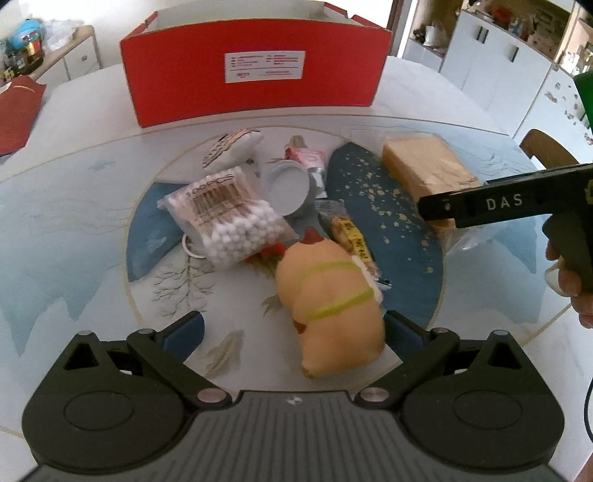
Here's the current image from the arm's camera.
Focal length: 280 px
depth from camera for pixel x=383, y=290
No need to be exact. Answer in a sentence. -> It's about 174mm away.
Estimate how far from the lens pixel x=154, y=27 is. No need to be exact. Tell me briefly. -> Looks like 259mm.
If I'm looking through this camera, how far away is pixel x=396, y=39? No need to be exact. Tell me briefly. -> Approximately 2207mm.
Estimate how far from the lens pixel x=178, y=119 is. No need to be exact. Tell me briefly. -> About 259mm.
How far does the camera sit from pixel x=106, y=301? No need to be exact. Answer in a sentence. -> It's 151mm away.
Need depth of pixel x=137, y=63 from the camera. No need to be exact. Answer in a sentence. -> The camera is 186mm from pixel x=137, y=63.
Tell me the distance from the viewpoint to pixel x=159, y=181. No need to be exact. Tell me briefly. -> 211mm.
